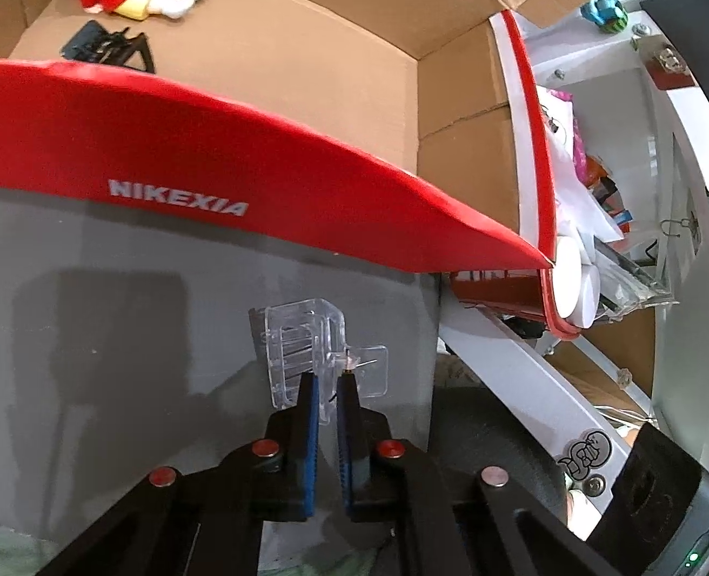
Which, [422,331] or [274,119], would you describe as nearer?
[274,119]

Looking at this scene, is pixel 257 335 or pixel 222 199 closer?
pixel 222 199

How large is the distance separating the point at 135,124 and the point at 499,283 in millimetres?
207

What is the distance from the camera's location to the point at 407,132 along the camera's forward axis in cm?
23.8

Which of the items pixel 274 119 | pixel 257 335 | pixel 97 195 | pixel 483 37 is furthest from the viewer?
pixel 483 37

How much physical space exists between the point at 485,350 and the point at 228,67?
26.4cm

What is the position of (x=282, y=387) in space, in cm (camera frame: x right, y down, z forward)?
(-3.5, 4.9, 15.5)

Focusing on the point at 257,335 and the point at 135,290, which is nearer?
the point at 135,290

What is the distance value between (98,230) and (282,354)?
10.8cm

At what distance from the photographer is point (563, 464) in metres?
0.17

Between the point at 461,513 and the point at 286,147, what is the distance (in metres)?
0.10

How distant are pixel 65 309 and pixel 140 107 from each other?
10.6 cm

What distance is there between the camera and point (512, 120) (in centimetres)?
17.4

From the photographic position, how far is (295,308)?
165 mm

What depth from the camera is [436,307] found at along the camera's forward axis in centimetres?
25.0

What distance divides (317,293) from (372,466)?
119mm

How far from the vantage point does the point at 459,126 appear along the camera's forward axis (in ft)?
0.69

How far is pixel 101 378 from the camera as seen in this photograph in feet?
0.36

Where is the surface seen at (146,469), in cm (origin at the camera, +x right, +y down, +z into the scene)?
(-9.5, 8.4, 11.4)

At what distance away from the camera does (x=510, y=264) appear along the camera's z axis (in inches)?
6.19

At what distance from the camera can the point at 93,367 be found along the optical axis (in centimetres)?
10.8

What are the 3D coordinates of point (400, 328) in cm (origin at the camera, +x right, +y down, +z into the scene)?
(3.1, 2.7, 22.1)

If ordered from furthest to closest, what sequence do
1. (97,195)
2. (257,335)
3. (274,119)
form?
(257,335) → (97,195) → (274,119)
